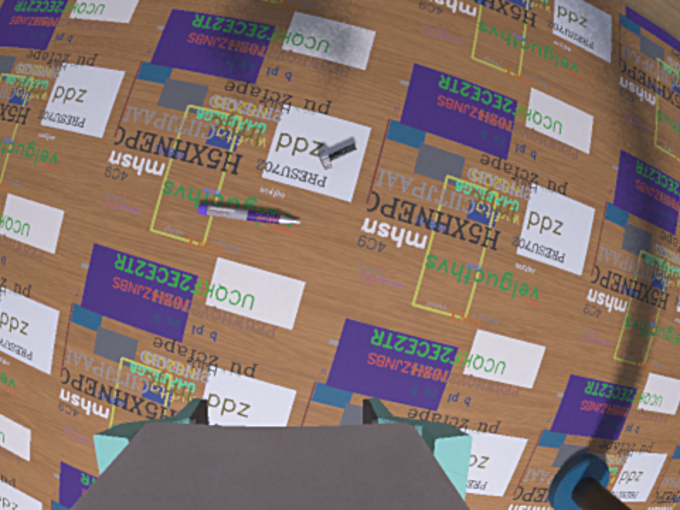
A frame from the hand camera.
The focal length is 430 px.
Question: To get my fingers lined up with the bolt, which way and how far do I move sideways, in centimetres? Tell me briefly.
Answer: Around 4.1 centimeters to the right.

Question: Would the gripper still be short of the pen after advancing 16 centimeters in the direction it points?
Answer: Yes

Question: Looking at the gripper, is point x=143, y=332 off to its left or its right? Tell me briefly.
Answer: Pretty sure it's left.

